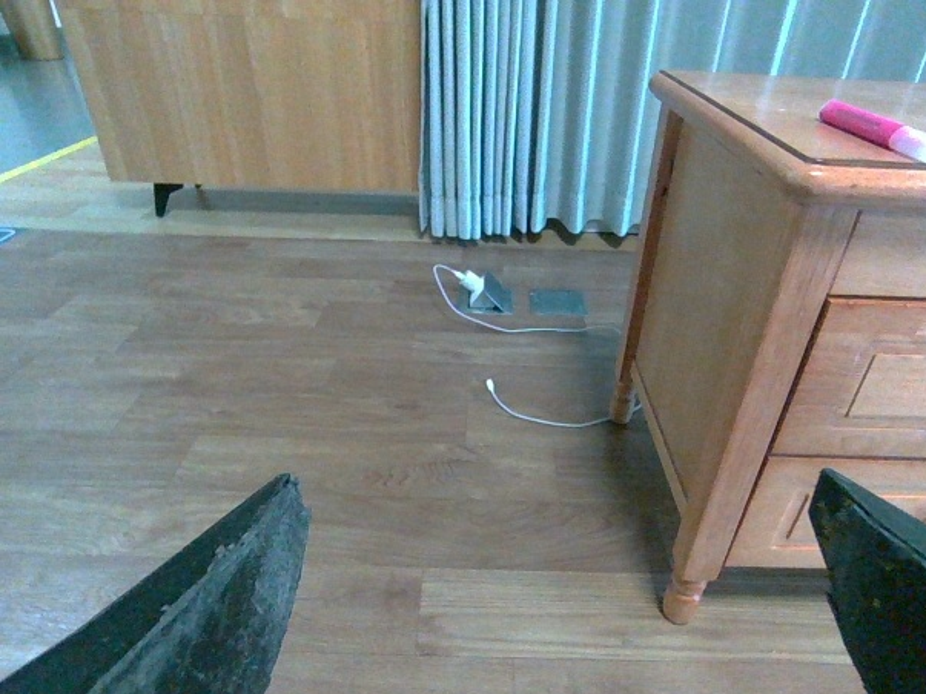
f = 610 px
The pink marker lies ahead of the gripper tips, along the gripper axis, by 328 millimetres.
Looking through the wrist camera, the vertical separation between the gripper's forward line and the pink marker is 4 millimetres up.
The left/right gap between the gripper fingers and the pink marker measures 266 millimetres right.
